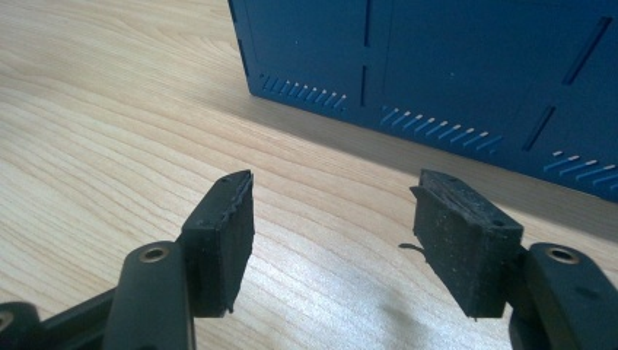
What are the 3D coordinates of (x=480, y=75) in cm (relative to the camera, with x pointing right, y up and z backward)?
(7.4, 4.3, -13.6)

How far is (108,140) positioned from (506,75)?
22.1 centimetres

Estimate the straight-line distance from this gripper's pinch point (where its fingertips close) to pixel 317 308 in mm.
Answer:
47

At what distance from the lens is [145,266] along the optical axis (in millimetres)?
62

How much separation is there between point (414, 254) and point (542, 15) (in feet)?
0.330

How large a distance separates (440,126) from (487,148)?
2.5 centimetres

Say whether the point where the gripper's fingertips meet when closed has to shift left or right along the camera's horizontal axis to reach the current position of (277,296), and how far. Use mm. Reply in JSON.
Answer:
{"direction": "left", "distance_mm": 21}

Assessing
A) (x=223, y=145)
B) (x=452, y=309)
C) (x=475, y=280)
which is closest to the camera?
(x=475, y=280)

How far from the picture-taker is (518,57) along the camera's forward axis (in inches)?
4.87

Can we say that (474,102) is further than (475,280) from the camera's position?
Yes

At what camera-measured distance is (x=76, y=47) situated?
298 mm

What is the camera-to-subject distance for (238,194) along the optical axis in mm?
84

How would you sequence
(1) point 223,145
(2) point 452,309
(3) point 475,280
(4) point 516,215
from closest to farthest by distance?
(3) point 475,280
(2) point 452,309
(4) point 516,215
(1) point 223,145

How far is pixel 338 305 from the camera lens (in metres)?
0.123

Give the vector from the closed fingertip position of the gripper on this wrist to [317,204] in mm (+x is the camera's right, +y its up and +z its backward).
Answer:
(-5, -8, -44)

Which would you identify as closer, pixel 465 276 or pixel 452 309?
pixel 465 276

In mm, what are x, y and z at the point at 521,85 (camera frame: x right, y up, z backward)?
(88, 37, -130)

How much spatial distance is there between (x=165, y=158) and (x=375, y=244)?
0.129 metres

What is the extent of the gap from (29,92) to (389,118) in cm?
27.6

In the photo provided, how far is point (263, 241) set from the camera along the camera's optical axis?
144mm

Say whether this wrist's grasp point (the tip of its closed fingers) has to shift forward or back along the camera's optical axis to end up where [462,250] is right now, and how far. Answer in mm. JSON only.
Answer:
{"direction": "back", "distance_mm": 37}

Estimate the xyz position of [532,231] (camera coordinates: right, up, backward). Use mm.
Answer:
(99, -25, -138)

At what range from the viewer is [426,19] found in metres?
0.131

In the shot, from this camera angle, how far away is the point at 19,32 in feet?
1.096

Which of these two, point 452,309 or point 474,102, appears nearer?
point 452,309

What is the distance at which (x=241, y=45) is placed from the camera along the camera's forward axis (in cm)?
19.6

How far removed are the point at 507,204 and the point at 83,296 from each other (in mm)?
192
